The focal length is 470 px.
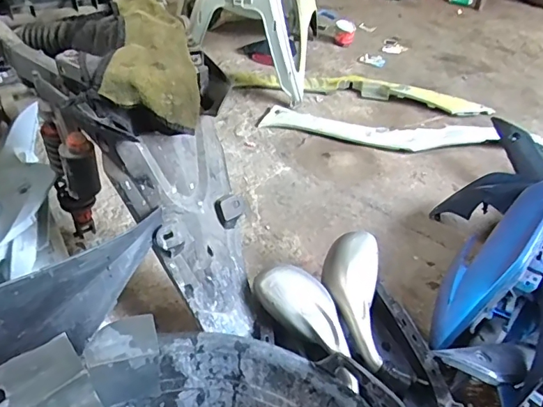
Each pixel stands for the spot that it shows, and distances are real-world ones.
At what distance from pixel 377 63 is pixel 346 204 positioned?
0.73 m

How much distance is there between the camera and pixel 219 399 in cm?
56.2

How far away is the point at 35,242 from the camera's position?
811mm

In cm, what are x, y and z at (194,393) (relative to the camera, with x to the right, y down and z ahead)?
(-9.0, 22.3, 55.8)

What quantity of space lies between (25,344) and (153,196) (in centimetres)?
24.2

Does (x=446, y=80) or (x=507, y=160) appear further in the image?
(x=446, y=80)

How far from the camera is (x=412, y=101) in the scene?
1414mm

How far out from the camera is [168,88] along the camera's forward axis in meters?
0.60

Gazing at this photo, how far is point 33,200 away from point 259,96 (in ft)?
2.54

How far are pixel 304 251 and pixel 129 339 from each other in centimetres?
49.8

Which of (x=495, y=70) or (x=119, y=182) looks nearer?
(x=119, y=182)

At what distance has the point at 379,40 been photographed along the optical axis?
5.725 feet

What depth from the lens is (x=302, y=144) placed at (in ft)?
4.12

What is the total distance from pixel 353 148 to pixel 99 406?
36.06 inches

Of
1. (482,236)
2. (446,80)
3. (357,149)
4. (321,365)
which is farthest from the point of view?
(446,80)

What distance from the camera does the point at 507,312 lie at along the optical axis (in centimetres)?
75.2

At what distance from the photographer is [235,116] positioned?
1.33 metres

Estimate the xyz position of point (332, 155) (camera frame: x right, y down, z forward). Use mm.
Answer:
(160, -126, 1226)

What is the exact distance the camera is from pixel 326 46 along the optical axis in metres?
1.69

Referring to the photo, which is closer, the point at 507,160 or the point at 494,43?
the point at 507,160

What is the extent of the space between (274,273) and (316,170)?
466 millimetres

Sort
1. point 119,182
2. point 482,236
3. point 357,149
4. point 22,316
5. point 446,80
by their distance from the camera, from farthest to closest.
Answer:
point 446,80 > point 357,149 > point 482,236 > point 119,182 > point 22,316

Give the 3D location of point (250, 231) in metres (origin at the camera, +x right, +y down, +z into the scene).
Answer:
(-0.044, 0.059, 1.014)
